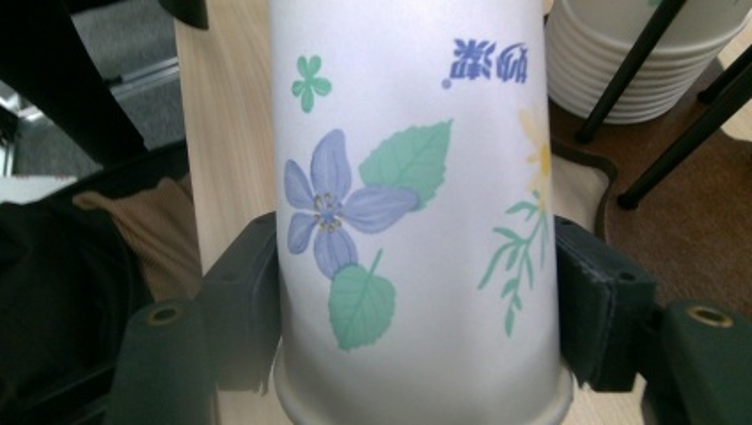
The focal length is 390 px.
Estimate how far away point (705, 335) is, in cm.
5.3
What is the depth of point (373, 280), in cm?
5.3
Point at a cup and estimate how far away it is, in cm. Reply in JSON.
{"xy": [417, 213], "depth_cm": 5.1}
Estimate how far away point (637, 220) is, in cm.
16.8
